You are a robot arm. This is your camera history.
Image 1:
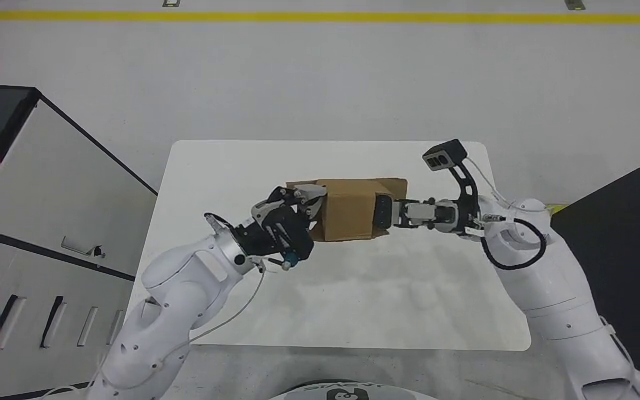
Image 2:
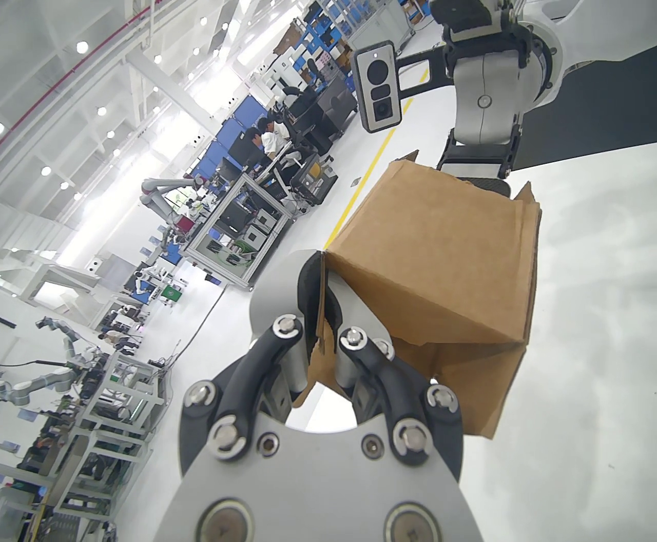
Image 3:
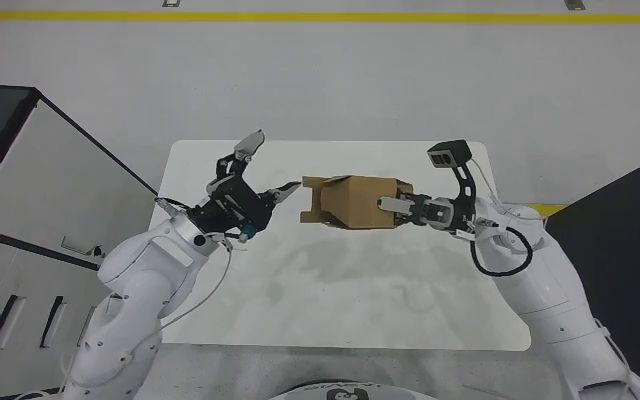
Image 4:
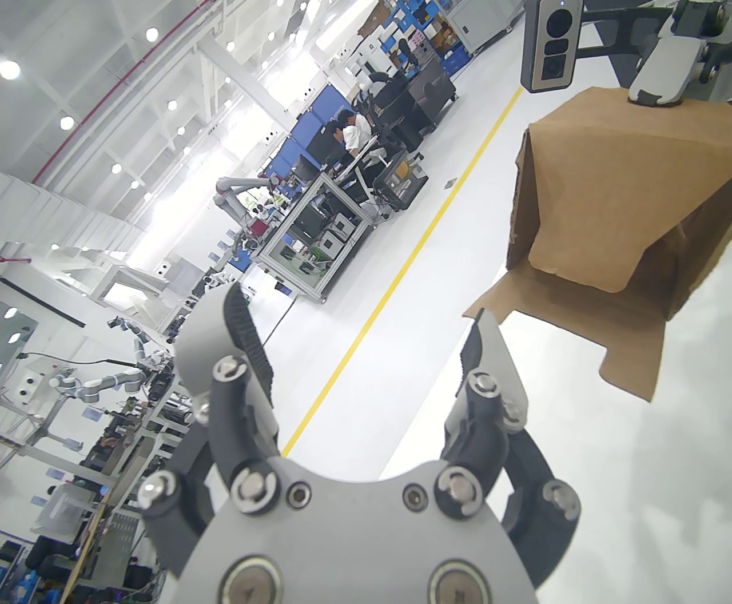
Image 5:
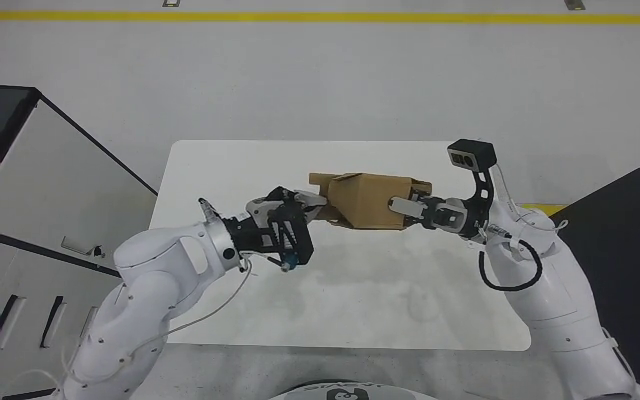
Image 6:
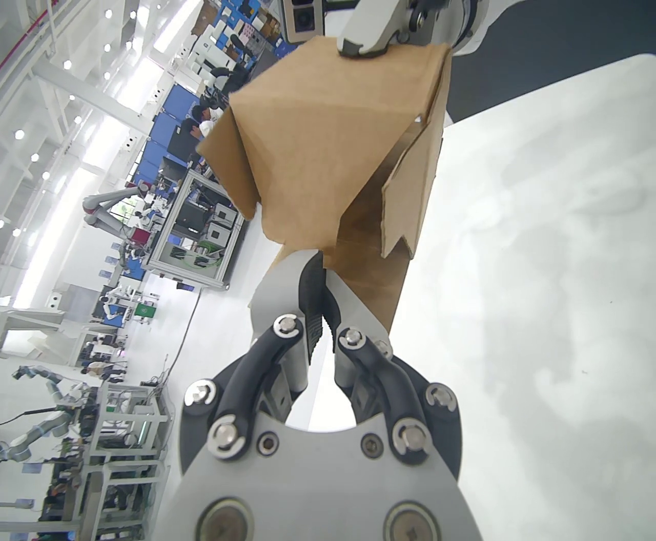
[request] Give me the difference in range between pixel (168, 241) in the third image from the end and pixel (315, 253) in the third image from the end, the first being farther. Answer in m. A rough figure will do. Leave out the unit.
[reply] 4.7
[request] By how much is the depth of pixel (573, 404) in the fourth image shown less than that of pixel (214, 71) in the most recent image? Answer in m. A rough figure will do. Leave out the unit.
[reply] 3.1
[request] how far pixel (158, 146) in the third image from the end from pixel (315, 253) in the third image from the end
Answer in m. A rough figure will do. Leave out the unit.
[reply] 7.4
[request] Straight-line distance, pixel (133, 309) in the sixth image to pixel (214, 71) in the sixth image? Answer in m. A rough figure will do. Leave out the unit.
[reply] 6.2
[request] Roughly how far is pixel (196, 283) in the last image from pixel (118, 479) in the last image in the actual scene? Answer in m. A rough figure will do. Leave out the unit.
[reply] 2.4
